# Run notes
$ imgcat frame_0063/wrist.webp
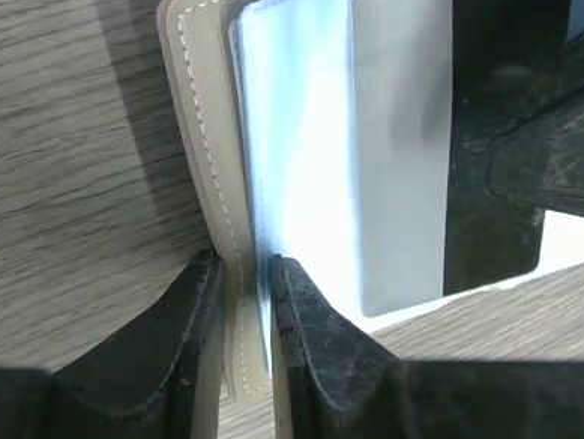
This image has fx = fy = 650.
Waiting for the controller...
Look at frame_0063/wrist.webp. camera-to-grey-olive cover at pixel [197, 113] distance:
136 mm.
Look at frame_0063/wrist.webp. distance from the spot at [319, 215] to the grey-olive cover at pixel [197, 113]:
42 mm.
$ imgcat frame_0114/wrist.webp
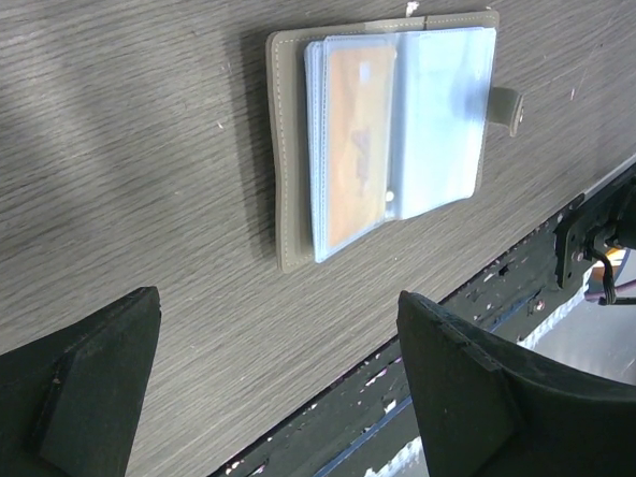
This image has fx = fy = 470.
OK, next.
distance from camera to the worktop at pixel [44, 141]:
150 mm.
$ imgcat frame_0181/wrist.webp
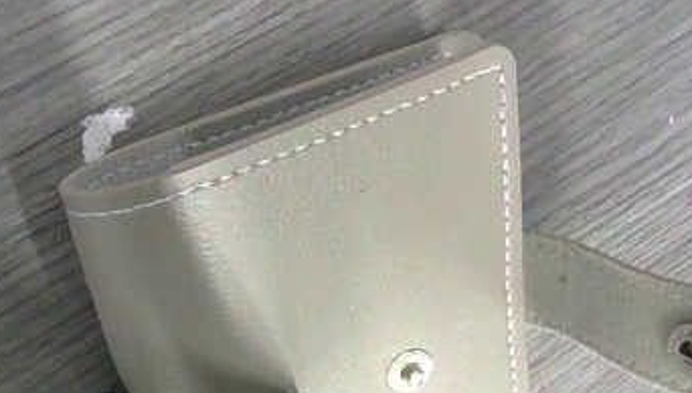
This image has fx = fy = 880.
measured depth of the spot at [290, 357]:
140 mm.
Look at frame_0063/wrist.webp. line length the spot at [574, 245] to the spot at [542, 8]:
74 mm.
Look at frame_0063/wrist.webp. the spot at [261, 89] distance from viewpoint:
138 mm.
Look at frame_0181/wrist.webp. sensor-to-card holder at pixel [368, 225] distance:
140 mm.
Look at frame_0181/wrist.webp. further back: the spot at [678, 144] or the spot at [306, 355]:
The spot at [678, 144].
